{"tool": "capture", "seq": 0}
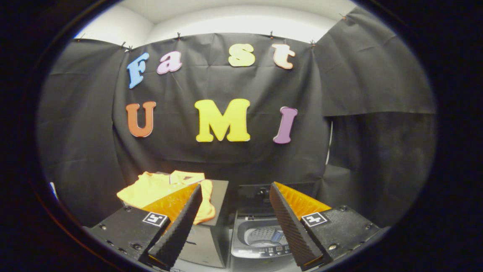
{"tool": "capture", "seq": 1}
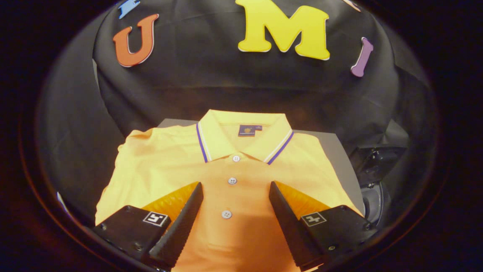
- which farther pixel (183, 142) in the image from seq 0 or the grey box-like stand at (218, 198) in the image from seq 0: Pixel (183, 142) in the image from seq 0
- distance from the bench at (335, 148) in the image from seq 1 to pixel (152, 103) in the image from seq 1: 69.2cm
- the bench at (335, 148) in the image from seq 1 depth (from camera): 17.3cm
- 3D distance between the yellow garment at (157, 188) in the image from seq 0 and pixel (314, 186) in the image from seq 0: 66.2cm
